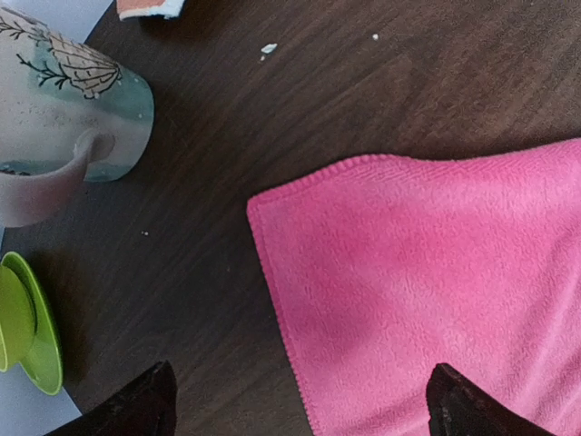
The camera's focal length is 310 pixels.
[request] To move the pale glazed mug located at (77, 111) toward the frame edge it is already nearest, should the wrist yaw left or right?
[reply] right
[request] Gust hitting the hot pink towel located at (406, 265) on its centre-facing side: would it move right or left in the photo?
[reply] right
